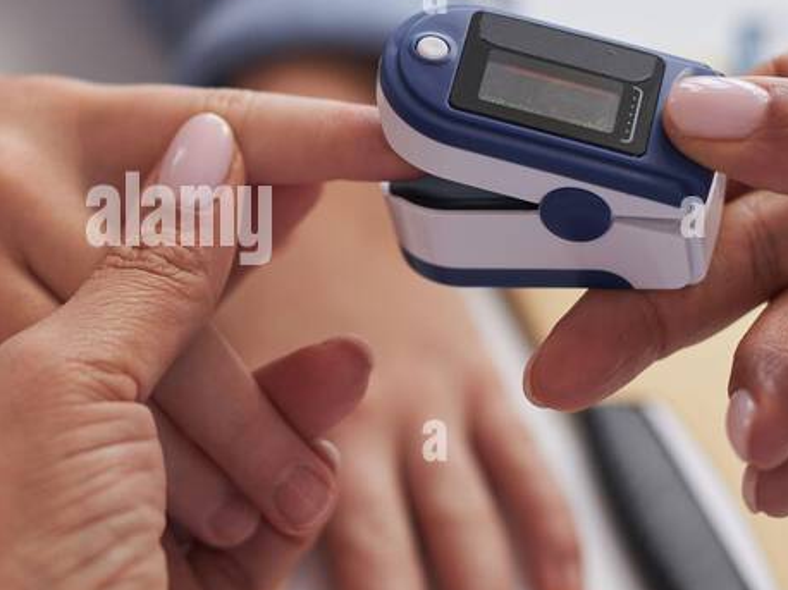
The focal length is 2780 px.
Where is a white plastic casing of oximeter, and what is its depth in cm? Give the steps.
Position in the image: (535, 178)
Edges: (379, 102), (709, 253)
Size in pixels = √((709 - 379)² + (253 - 102)²) = 363 px
Physical size ≈ 5.4 cm
Distance = focal length × physical size / size in pixels = 2780 × 5.4 / 363 = 41.4 cm
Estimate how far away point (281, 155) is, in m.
0.42
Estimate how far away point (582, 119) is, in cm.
40.9
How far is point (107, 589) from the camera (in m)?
0.38
